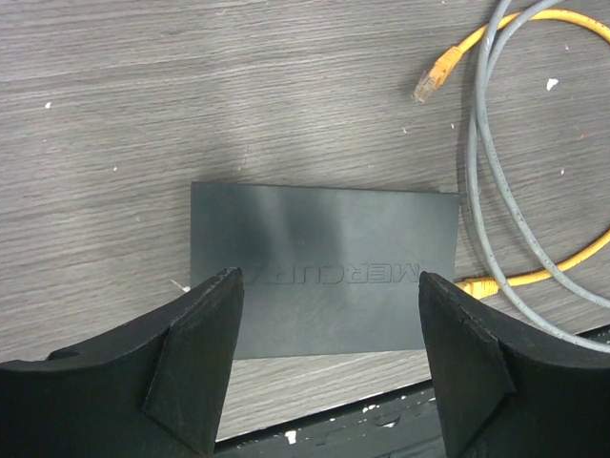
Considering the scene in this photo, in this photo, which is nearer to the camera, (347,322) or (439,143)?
(347,322)

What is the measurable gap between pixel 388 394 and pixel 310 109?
7.82 inches

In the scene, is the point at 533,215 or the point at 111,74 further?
the point at 533,215

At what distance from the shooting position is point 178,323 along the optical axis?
0.308 ft

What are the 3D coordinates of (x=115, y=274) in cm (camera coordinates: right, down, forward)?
(-10.8, 2.6, 24.4)

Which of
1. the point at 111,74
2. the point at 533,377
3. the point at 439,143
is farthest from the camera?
the point at 439,143

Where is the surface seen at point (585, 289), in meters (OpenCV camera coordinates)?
(0.217, 0.047, 0.300)

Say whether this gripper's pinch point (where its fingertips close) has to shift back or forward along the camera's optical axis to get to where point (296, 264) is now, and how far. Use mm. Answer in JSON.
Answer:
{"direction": "forward", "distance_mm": 88}

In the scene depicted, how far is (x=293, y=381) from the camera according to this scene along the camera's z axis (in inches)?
10.60

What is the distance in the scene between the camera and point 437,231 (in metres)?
0.248

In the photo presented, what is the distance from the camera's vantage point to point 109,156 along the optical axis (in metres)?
0.236

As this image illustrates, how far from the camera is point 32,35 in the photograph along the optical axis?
0.223 meters

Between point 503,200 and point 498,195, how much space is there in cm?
1.4

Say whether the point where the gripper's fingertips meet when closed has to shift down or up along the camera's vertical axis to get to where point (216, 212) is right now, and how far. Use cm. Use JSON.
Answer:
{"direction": "up", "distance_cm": 2.8}

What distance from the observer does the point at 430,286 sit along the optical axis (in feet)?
0.412

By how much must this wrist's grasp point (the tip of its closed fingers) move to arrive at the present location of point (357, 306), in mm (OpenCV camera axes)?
(23, 28, 96)

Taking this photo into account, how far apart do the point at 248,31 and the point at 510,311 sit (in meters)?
0.259

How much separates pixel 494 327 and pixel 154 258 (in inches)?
8.07

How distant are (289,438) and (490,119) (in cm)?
25.4

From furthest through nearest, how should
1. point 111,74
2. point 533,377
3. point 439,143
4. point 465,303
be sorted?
1. point 439,143
2. point 111,74
3. point 465,303
4. point 533,377

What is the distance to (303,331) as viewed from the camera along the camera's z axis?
241 mm

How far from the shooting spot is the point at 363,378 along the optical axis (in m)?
0.277

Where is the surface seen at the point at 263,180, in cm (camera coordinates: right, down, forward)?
(-2.4, -2.9, 25.1)

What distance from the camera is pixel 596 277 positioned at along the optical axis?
30.0cm

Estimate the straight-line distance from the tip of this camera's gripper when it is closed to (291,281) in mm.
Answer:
90

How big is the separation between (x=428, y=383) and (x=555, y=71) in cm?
23.9
